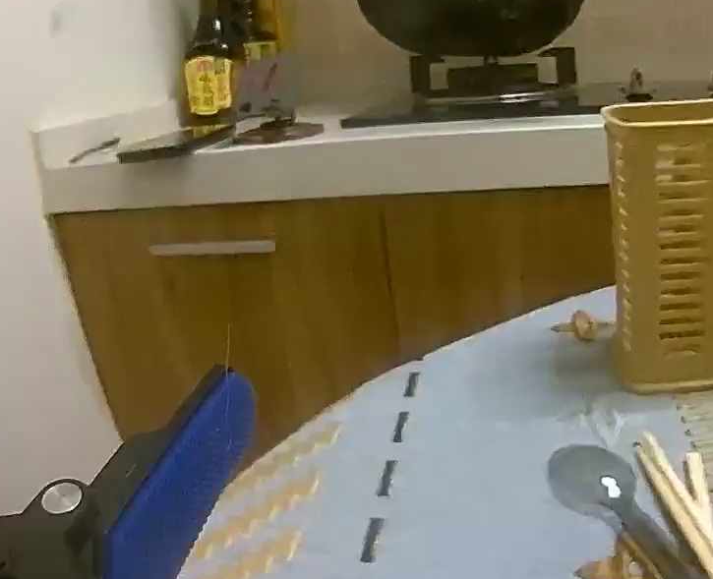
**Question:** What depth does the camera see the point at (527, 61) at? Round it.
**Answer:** Around 31 in

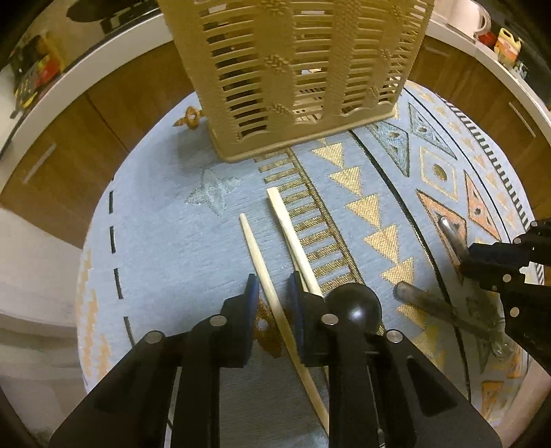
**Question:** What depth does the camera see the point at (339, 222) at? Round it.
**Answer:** Around 6 in

